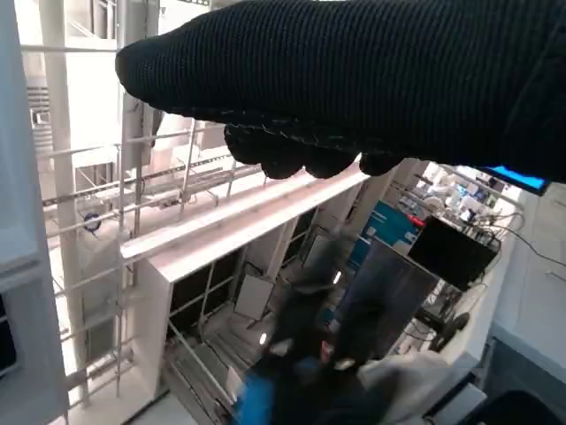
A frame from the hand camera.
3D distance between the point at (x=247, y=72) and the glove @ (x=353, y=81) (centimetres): 1.9
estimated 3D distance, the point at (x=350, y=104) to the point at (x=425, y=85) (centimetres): 1.1
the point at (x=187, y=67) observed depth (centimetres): 6.8
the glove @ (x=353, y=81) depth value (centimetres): 5.5
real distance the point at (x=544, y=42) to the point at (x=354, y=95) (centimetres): 2.4
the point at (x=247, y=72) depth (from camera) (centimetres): 6.3
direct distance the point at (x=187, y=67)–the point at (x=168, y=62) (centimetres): 0.5
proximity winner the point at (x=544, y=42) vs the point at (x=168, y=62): point at (x=544, y=42)
